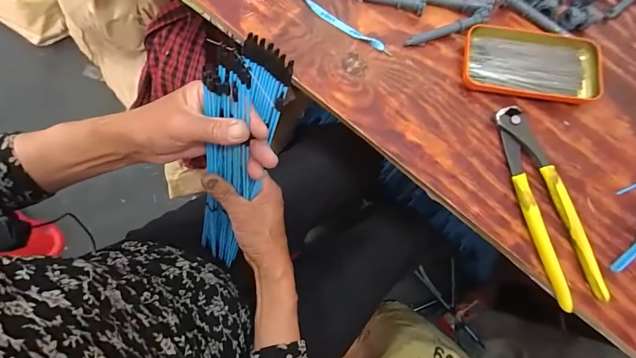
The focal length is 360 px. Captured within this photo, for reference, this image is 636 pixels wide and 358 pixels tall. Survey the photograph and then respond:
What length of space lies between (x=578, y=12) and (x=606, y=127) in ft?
0.446

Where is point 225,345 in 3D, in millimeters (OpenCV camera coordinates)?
(-105, 189, 411)

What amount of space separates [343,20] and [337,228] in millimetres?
325

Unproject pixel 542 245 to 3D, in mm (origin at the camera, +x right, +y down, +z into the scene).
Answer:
(221, 65, 355)

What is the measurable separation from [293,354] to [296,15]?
37.4 centimetres

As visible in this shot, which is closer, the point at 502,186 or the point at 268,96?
the point at 268,96

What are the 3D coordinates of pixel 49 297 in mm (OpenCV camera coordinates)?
(-180, 79, 242)

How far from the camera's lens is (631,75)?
1.378 ft

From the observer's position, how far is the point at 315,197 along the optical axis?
22.99 inches

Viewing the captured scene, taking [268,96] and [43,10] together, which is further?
[43,10]

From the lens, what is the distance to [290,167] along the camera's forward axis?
1.903 ft

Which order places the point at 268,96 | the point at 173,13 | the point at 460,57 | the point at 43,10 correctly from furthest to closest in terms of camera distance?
1. the point at 43,10
2. the point at 173,13
3. the point at 460,57
4. the point at 268,96

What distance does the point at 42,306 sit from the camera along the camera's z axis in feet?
0.750

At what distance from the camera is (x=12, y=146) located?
0.330 meters

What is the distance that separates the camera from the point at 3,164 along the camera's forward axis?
330mm

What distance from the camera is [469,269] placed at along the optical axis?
1.009 meters

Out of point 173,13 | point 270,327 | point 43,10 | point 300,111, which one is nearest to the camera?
point 270,327

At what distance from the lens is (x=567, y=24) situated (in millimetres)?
420

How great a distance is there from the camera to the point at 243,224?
0.388 m

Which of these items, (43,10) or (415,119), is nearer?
(415,119)

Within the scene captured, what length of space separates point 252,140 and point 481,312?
0.977 metres

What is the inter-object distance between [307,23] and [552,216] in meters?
0.342

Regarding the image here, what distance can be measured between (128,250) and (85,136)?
19.0 centimetres
